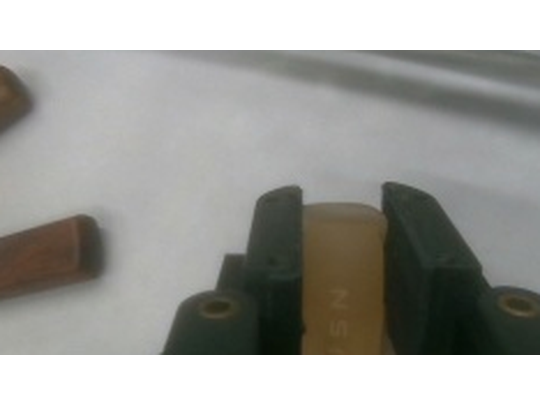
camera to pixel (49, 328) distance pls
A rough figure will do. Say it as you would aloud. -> five inches
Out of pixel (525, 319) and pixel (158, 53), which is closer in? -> pixel (525, 319)
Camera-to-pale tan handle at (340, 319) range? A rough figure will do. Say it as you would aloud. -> three inches
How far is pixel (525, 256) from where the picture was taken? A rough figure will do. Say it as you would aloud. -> four inches
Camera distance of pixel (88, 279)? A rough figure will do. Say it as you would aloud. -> five inches
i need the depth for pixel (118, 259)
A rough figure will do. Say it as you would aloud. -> five inches
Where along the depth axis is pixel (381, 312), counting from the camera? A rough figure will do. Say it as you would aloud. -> three inches
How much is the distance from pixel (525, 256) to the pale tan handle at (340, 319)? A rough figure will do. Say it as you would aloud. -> two inches
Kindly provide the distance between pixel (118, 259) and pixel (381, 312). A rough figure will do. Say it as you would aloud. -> three inches
